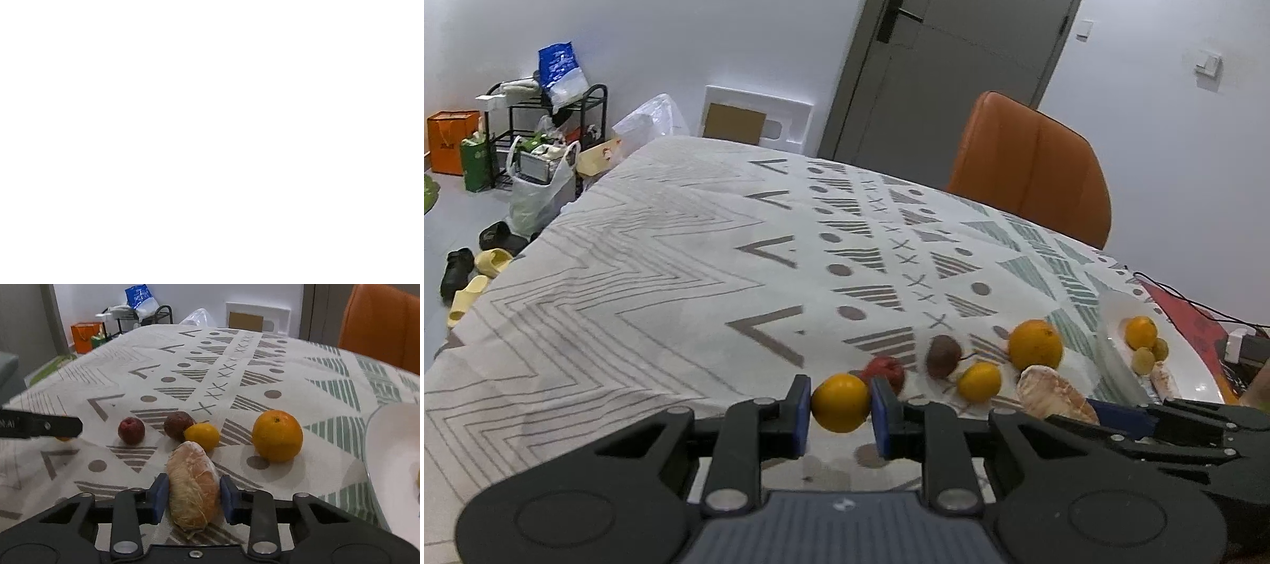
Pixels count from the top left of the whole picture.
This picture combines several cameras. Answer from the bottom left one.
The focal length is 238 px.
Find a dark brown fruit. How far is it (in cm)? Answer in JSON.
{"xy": [177, 424], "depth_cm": 20.0}
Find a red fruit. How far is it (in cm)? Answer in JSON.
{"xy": [131, 430], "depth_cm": 20.3}
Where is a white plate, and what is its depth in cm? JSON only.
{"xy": [392, 448], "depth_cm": 16.1}
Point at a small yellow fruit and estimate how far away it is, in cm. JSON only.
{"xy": [202, 436], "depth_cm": 18.8}
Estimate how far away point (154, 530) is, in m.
0.144
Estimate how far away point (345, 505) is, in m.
0.140
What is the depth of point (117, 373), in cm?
31.6
